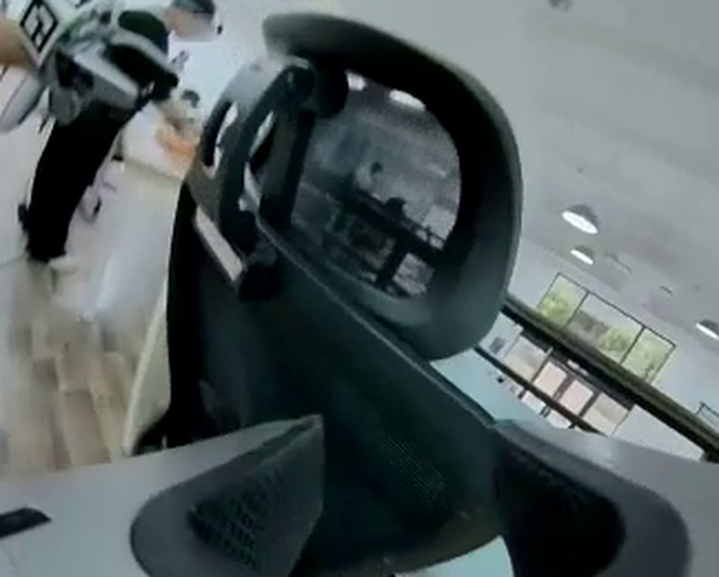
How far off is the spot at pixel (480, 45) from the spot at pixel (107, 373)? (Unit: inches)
Roughly 203.9in in a straight line.
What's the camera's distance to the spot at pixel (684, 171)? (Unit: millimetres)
I'd say 3438mm.
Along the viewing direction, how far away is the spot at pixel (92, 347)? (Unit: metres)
That's 1.448m.
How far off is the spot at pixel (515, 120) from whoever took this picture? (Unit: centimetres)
It's 512.2cm away.
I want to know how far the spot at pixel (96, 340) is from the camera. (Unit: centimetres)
Looks like 149.7cm.
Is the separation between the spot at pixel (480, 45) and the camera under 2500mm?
nope
